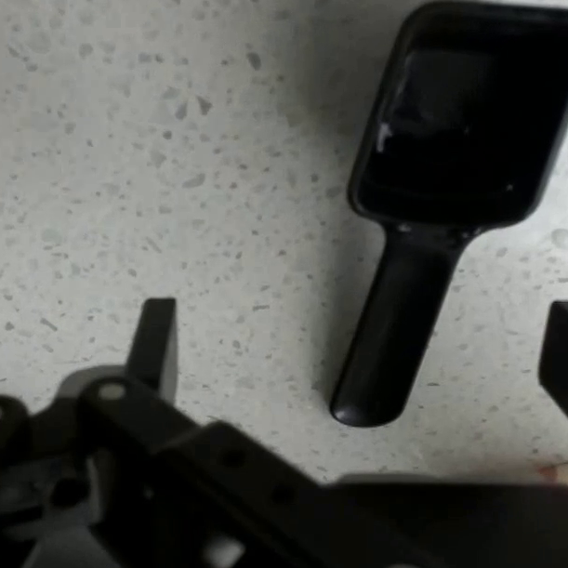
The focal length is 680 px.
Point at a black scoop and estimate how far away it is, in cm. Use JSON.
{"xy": [470, 113], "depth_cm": 14.5}
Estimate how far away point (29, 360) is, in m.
0.224
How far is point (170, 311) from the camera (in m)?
0.147
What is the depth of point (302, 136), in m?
0.174
